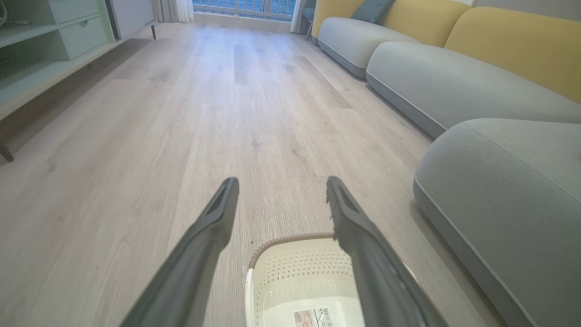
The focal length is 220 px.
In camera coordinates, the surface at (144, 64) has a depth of 162.2 centimetres.
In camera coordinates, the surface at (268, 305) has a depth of 48.7 centimetres.
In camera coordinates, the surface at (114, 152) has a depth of 83.5 centimetres.
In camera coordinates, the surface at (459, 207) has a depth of 58.0 centimetres.
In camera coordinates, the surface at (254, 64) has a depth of 196.6 centimetres.
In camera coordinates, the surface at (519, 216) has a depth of 44.7 centimetres.
